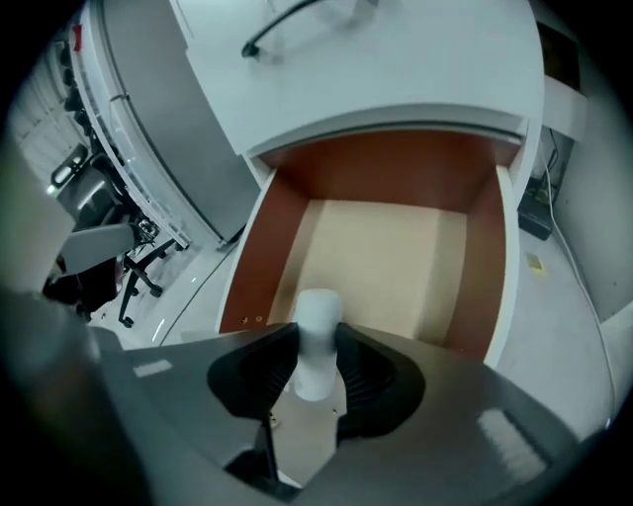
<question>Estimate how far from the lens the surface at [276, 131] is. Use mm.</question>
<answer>134</answer>
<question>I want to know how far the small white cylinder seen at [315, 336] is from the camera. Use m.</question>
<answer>0.099</answer>
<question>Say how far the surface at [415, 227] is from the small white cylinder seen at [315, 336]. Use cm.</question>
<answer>18.9</answer>
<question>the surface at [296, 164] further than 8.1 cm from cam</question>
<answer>Yes</answer>
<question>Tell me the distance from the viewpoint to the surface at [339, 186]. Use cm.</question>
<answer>21.3</answer>
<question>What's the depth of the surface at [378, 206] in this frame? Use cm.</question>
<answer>21.9</answer>
